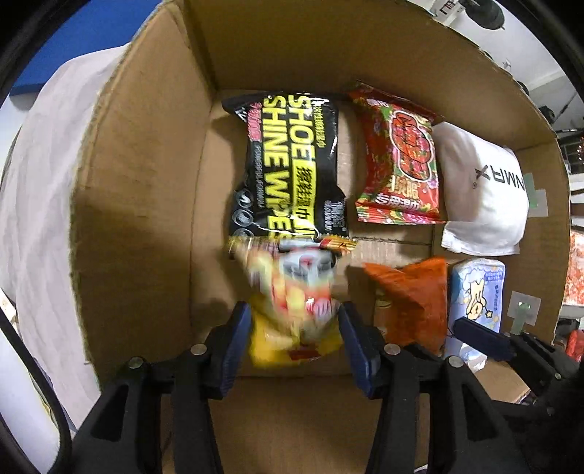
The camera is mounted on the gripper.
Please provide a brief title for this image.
Gripper Above Assorted Packets
Could you work out the distance between the spot at [290, 257] and the blurred yellow snack packet near [292, 291]?
approx. 0.019 metres
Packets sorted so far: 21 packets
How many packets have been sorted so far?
So far, 21 packets have been sorted.
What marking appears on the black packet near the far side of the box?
The black packet bears large yellow lettering that reads "SHOE SHINE WIPES".
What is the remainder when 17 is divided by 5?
The remainder when 17 is divided by 5 is 2.
How much extra distance from the camera does the blurred yellow snack packet near [292, 291] have compared with the cardboard box near [145, 182]?
approx. 0.028 metres
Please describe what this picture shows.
The picture shows black gripper fingers reaching into an open cardboard box that holds several small packets in various colours.
depth of the spot at [290, 262]
approx. 0.120 metres
